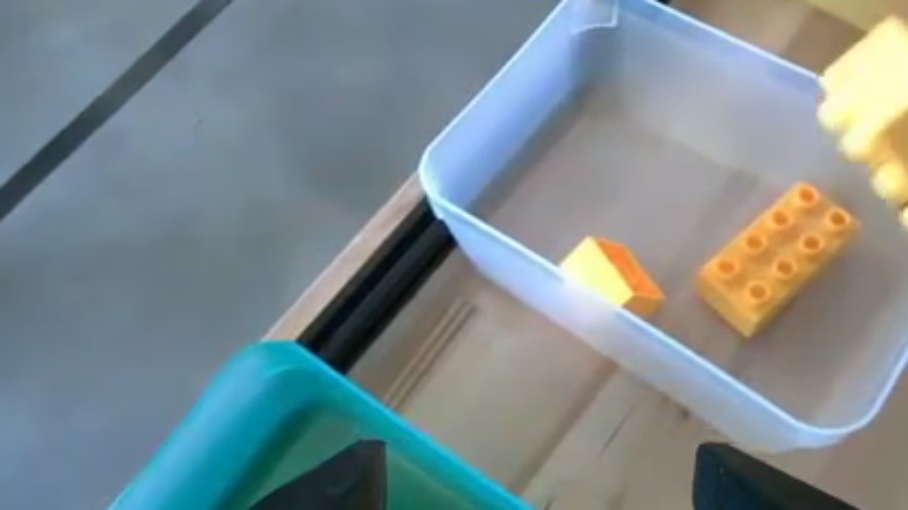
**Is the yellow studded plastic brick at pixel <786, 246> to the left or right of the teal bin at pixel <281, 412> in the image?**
right

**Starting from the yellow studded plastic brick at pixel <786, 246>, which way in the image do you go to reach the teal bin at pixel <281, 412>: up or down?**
down

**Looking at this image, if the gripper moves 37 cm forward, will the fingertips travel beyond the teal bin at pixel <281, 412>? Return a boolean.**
true

